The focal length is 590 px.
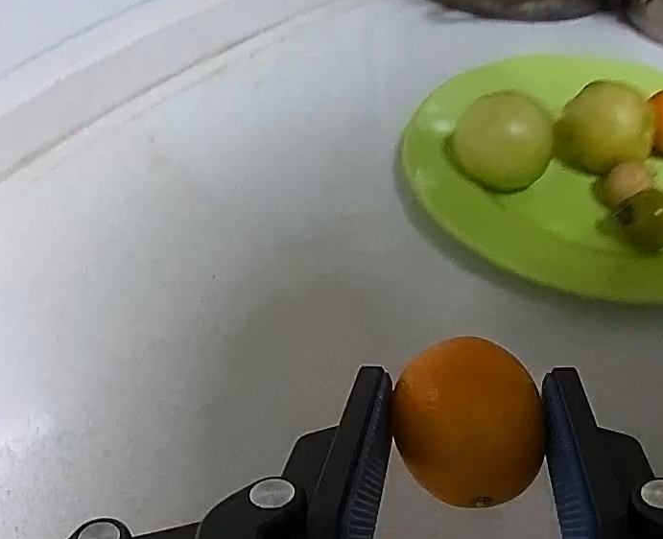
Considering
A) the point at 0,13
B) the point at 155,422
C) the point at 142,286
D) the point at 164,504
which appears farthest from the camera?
the point at 0,13

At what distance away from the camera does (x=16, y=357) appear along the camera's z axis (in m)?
0.259

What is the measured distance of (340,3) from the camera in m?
0.516

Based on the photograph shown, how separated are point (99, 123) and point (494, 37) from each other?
0.315 m

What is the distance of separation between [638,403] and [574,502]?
5.70 inches

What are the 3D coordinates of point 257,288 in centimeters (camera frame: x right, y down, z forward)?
(-3.4, 0.9, 27.2)

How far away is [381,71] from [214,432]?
28.9 centimetres

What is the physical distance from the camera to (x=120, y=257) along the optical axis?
299mm

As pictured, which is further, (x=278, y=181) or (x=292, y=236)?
(x=278, y=181)

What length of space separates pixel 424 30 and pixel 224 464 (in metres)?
0.382

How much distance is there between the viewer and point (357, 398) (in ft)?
0.360

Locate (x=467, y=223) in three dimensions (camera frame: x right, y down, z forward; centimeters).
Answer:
(6.1, -2.0, 25.8)

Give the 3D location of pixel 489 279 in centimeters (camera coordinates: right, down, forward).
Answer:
(7.1, 0.5, 25.7)

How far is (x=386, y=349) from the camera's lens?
23.9 centimetres

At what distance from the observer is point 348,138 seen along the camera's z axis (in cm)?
35.0

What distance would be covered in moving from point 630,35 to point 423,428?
45.6 centimetres

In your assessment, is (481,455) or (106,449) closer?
(481,455)

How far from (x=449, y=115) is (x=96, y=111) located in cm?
25.9

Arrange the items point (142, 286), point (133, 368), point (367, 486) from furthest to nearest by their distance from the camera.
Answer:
1. point (142, 286)
2. point (133, 368)
3. point (367, 486)

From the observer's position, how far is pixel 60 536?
0.194 meters

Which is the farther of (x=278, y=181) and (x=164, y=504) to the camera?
(x=278, y=181)

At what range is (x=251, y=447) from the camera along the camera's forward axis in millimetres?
215

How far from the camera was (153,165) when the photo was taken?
1.163 ft
